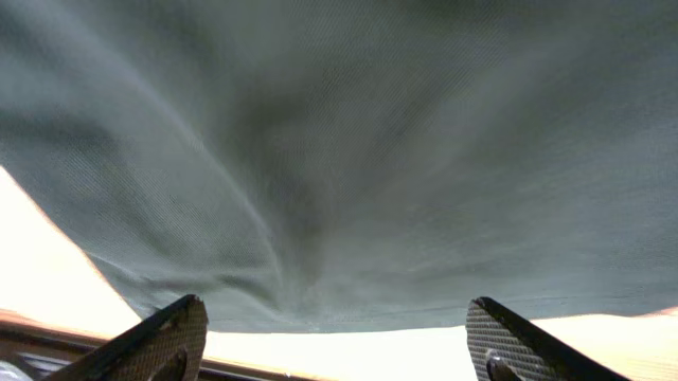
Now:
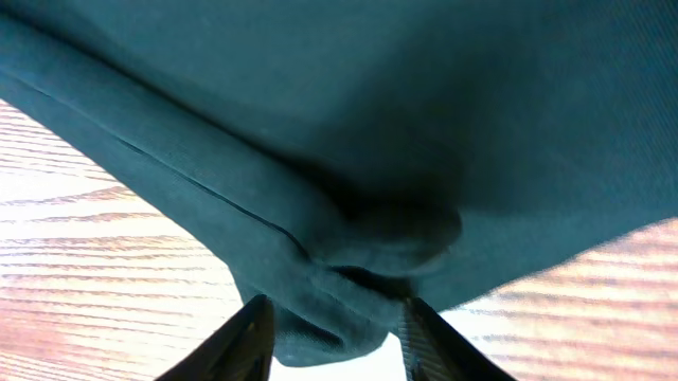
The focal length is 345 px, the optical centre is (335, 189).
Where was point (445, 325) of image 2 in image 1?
on the gripper
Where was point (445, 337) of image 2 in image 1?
on the gripper
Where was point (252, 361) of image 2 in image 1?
on the gripper
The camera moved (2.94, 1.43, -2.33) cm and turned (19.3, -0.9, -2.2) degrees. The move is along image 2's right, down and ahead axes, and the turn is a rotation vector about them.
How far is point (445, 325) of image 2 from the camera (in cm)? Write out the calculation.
Same point in image 1: it moves with the camera, so can't triangulate
Estimated depth ≈ 7.3 cm
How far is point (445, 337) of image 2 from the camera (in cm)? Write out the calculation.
Same point in image 1: it moves with the camera, so can't triangulate
Estimated depth ≈ 6.8 cm
